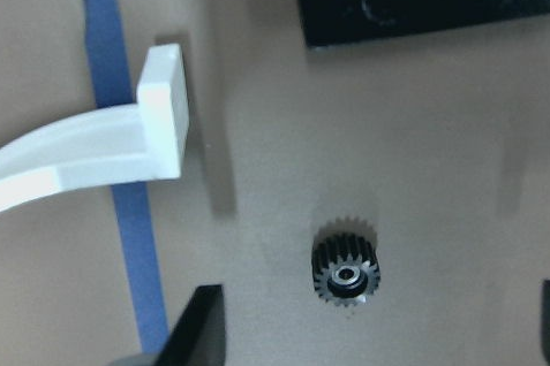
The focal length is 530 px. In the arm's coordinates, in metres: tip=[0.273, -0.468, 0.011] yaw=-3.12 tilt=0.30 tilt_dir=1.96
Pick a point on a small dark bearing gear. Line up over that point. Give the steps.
Small dark bearing gear: at (347, 275)
Spot straight below the gripper: (374, 273)
Gap right in the picture: about -0.009 m
Gap up in the picture: about -0.001 m
Picture right, in the arm's axes = (cos(yaw), sin(yaw)) = (cos(-3.12), sin(-3.12)) = (-1.000, -0.022)
Picture up, in the arm's axes = (-sin(yaw), cos(yaw)) = (0.022, -1.000)
Move = gap right * picture right + gap up * picture up = -0.009 * (-1.000, -0.022) + (-0.001) * (0.022, -1.000) = (0.009, 0.001) m
Goal = tip + move = (0.273, -0.468) + (0.009, 0.001) = (0.282, -0.467) m
Distance to move = sqrt(0.009^2 + 0.001^2) = 0.009 m
Lined up before the move (within 0.02 m)? 0.009 < 0.02, so yes
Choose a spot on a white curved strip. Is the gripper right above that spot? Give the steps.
White curved strip: at (129, 143)
Spot straight below the gripper: (374, 273)
Gap right in the picture: about -0.063 m
Gap up in the picture: about 0.057 m
Picture right, in the arm's axes = (cos(yaw), sin(yaw)) = (cos(-3.12), sin(-3.12)) = (-1.000, -0.022)
Picture up, in the arm's axes = (-sin(yaw), cos(yaw)) = (0.022, -1.000)
Move = gap right * picture right + gap up * picture up = -0.063 * (-1.000, -0.022) + 0.057 * (0.022, -1.000) = (0.064, -0.056) m
Goal = tip + move = (0.273, -0.468) + (0.064, -0.056) = (0.337, -0.524) m
Distance to move = sqrt(0.064^2 + (-0.056)^2) = 0.085 m
Lined up (within 0.02 m)? 0.085 >= 0.02, so no
